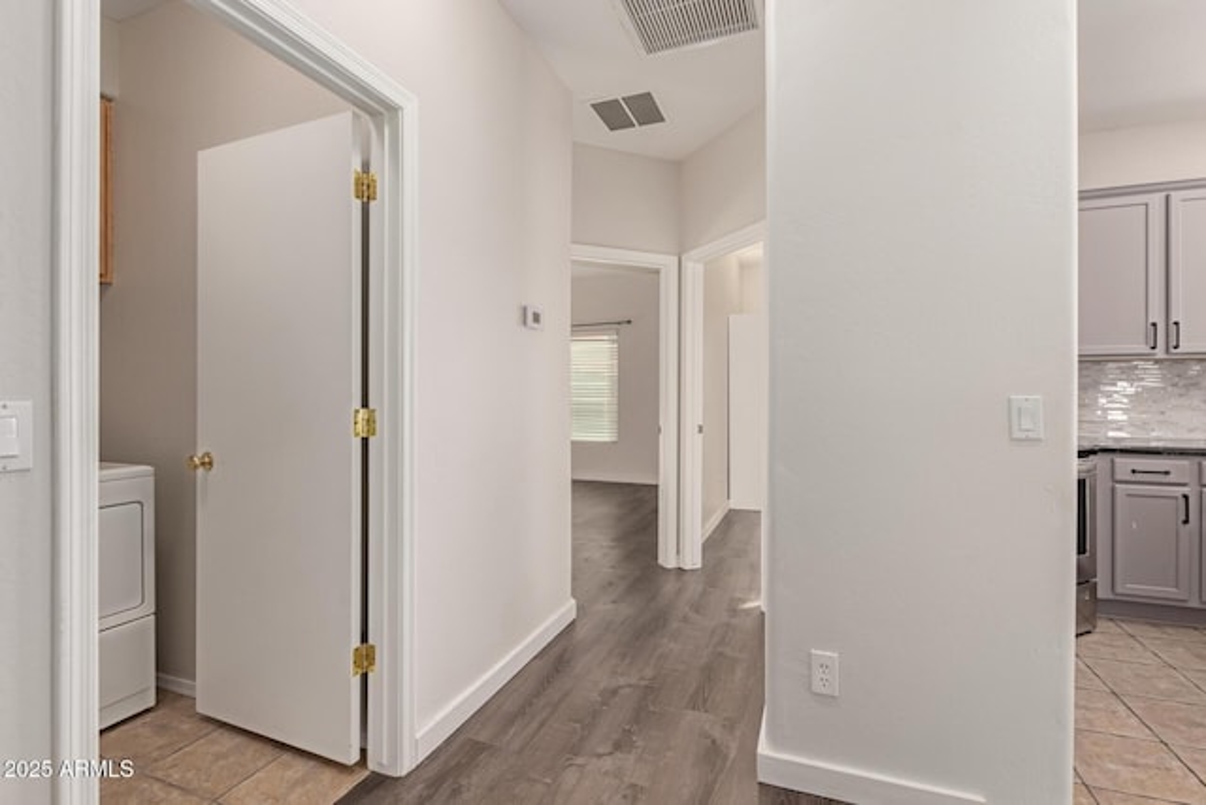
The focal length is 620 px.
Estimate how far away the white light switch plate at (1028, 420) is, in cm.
172.3
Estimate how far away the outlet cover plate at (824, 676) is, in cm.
191.0
